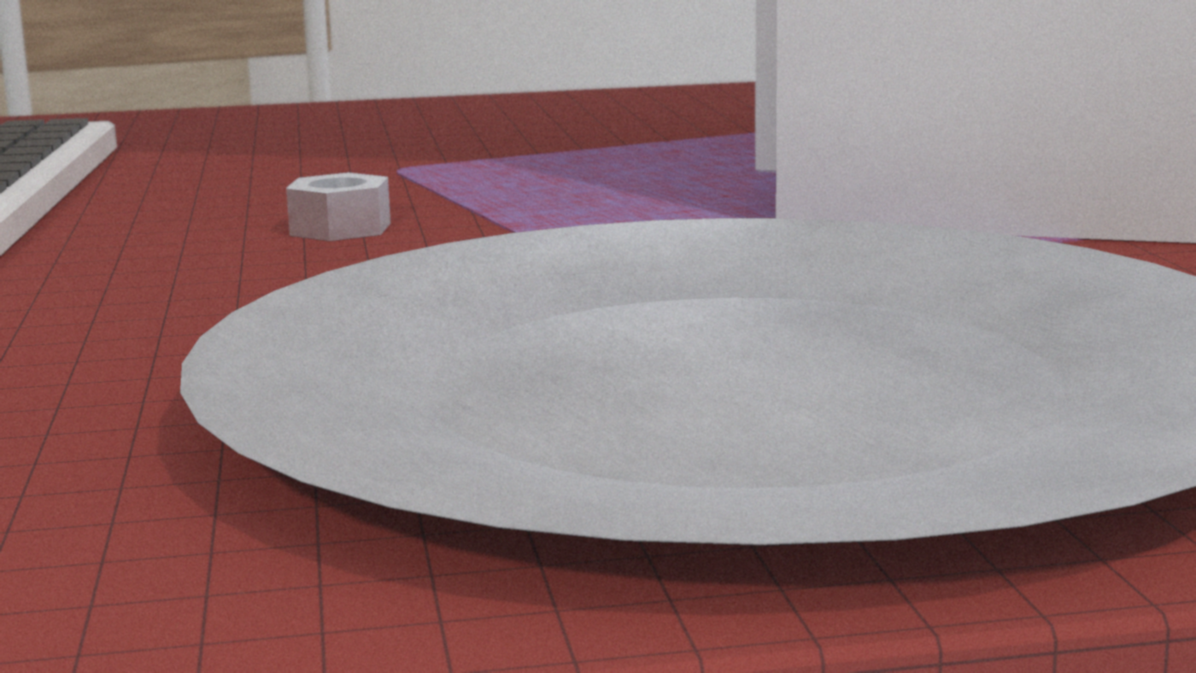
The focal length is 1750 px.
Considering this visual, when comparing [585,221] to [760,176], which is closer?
[585,221]

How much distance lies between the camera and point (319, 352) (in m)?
0.426

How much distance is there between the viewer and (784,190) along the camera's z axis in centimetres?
60.0

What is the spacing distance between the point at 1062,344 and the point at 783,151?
0.181m

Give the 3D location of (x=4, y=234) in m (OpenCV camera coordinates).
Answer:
(-0.200, -0.034, 0.591)

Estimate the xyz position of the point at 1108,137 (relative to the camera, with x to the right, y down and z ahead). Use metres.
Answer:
(0.164, -0.064, 0.564)

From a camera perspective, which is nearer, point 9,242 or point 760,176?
point 9,242

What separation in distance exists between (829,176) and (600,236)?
0.336ft

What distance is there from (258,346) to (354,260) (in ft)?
0.498

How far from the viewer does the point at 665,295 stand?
49.6cm

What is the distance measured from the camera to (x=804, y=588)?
315 mm

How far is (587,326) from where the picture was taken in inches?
18.49

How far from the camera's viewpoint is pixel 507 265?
0.506m

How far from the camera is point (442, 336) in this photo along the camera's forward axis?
456 millimetres

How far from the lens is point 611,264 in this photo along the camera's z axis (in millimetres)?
511

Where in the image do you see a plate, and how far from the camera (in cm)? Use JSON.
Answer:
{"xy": [720, 380], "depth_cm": 42.0}

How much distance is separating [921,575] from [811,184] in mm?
293
